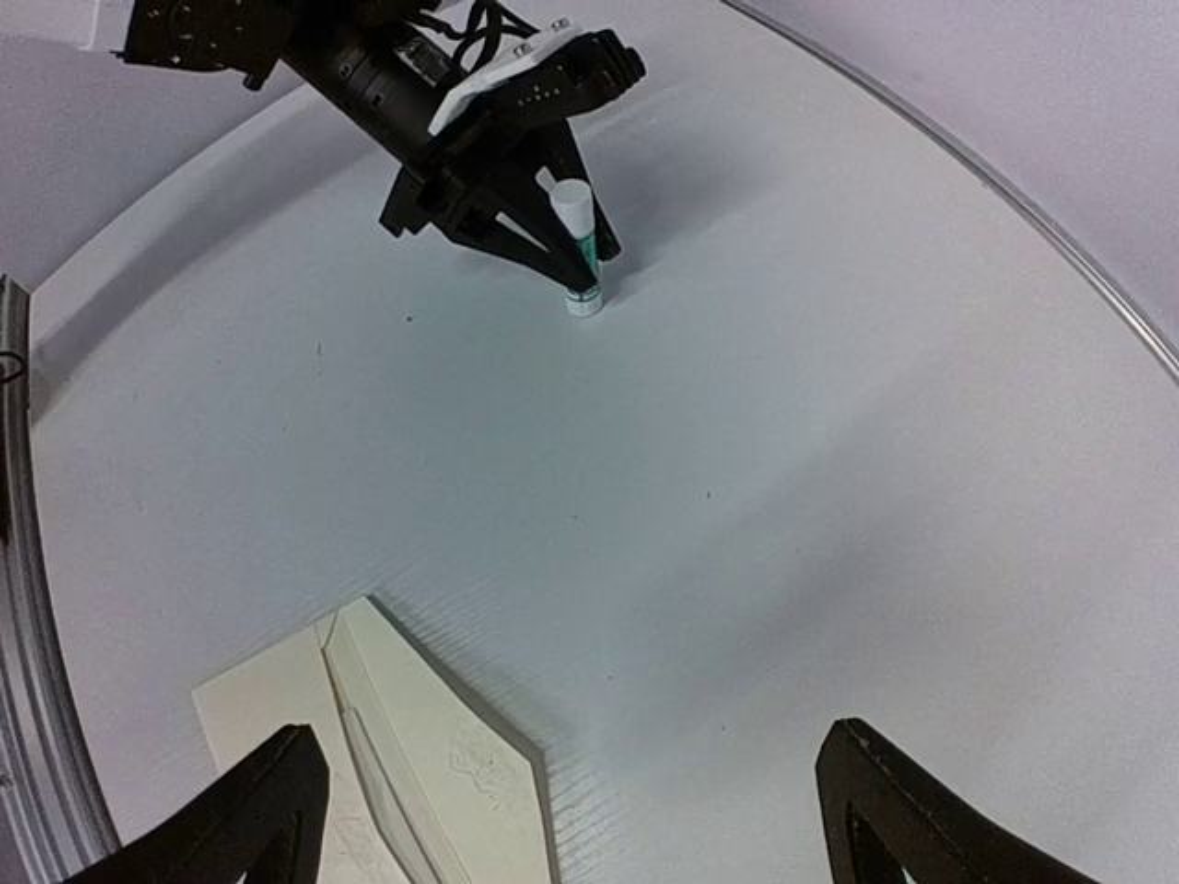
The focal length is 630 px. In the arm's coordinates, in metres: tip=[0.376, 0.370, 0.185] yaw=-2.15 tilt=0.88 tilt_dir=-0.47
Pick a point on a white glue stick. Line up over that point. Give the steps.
White glue stick: pixel (571, 197)
Going straight down, the gripper lands at: (633, 727)
Offset right in the picture: about -0.012 m
Offset up in the picture: about 0.226 m
Picture right, in the arm's axes = (cos(yaw), sin(yaw)) = (cos(-2.15), sin(-2.15)) = (-0.547, -0.837)
Picture up, in the arm's axes = (-sin(yaw), cos(yaw)) = (0.837, -0.547)
Move = offset right * picture right + offset up * picture up = -0.012 * (-0.547, -0.837) + 0.226 * (0.837, -0.547) = (0.196, -0.114) m
Goal = tip + move = (0.376, 0.370) + (0.196, -0.114) = (0.572, 0.256) m
Distance to move = sqrt(0.196^2 + (-0.114)^2) = 0.227 m
Lined up before moving (within 0.02 m)? 0.227 >= 0.02, so no
